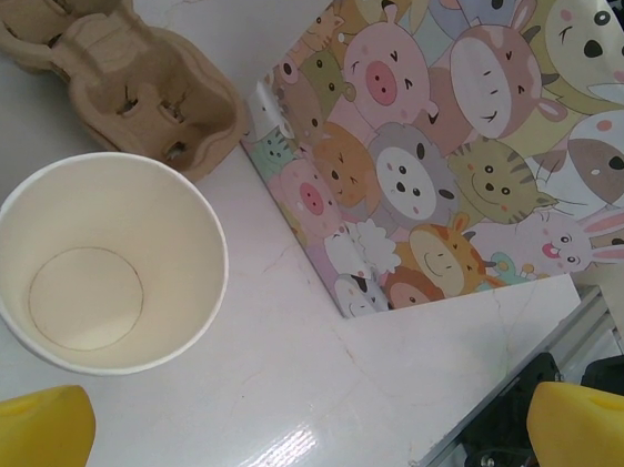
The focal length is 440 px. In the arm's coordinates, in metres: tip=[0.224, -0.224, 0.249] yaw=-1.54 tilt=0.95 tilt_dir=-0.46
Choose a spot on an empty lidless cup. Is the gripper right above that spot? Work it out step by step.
Empty lidless cup: at (107, 263)
Going straight down, the gripper lands at: (108, 406)
Offset right in the picture ≈ -0.019 m
Offset up in the picture ≈ 0.081 m
Picture right, in the arm's axes = (cos(yaw), sin(yaw)) = (cos(-1.54), sin(-1.54)) = (0.031, -1.000)
Picture up, in the arm's axes = (-sin(yaw), cos(yaw)) = (1.000, 0.031)
Move = offset right * picture right + offset up * picture up = -0.019 * (0.031, -1.000) + 0.081 * (1.000, 0.031) = (0.080, 0.022) m
Goal = tip + move = (0.224, -0.224) + (0.080, 0.022) = (0.304, -0.202) m
Length of the move = sqrt(0.080^2 + 0.022^2) = 0.083 m
Lined up (within 0.02 m)? 0.083 >= 0.02, so no
